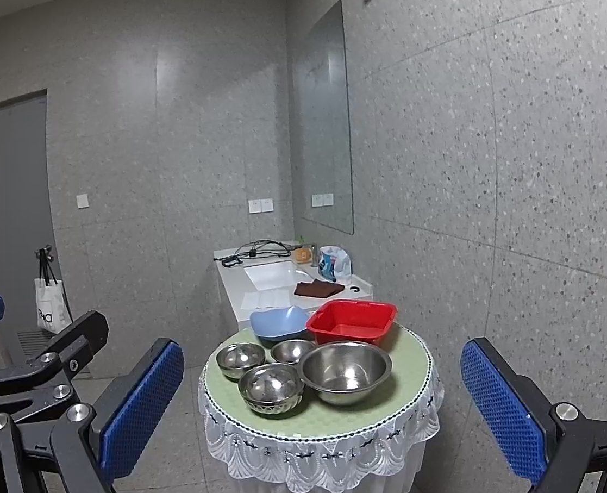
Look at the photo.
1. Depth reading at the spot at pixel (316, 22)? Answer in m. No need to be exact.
1.6 m, roughly.
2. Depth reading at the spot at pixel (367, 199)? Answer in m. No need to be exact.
1.4 m, roughly.
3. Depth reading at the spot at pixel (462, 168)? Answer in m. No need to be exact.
0.9 m, roughly.
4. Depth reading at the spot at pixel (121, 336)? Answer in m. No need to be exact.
2.2 m, roughly.
